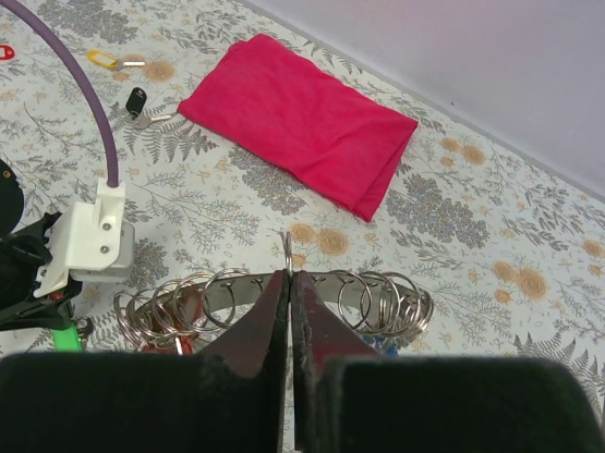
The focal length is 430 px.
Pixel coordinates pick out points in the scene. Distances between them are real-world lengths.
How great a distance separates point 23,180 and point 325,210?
37.1 centimetres

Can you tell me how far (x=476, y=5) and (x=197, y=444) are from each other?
71.1cm

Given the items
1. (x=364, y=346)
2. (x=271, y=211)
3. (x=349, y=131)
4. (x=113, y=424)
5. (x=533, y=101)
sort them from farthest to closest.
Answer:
(x=533, y=101) > (x=349, y=131) > (x=271, y=211) > (x=364, y=346) > (x=113, y=424)

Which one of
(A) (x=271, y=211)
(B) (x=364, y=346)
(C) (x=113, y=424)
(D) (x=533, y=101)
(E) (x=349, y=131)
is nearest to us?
(C) (x=113, y=424)

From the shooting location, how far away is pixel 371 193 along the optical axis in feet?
1.921

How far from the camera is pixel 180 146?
56.8 centimetres

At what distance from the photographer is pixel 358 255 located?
0.545 metres

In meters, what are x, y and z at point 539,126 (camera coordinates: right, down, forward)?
(0.383, -0.162, 0.693)

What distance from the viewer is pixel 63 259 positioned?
29.6 centimetres

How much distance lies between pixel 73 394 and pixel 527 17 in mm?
712

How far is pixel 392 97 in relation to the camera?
2.340ft

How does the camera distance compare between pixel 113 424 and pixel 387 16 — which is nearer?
pixel 113 424

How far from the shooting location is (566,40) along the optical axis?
23.03 inches

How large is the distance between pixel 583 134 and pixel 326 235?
45.2 cm

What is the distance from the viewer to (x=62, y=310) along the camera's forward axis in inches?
14.83

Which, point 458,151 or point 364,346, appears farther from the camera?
point 458,151

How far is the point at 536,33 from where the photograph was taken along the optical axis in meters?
0.595

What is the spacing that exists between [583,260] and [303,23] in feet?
1.950

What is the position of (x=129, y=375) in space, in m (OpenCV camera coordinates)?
(-0.014, 0.012, 0.033)

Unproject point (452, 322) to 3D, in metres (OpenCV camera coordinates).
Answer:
(0.184, 0.118, 0.526)

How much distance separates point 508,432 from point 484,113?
77.7 centimetres

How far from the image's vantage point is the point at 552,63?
61.4 centimetres

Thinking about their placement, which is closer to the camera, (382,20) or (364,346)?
(364,346)
